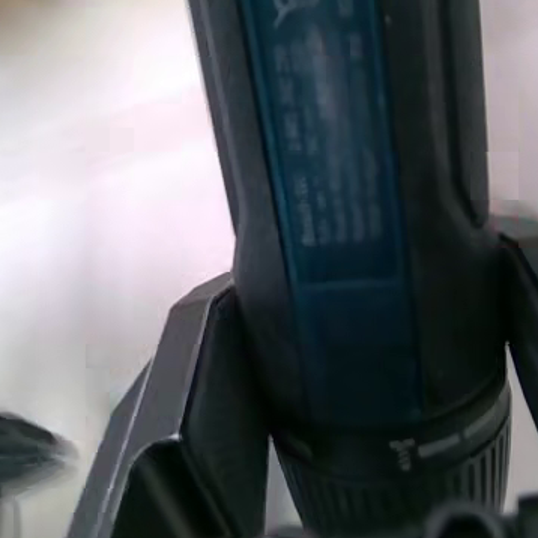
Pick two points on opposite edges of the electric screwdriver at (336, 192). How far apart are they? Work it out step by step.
Actual size ~ 3.1 cm
Endpoints: (228, 201), (487, 181)
Apparent size = sqrt((487 - 228)**2 + (201 - 181)**2) = 260 px
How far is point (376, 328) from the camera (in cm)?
6.9
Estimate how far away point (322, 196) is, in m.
0.064
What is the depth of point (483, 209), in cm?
7.1
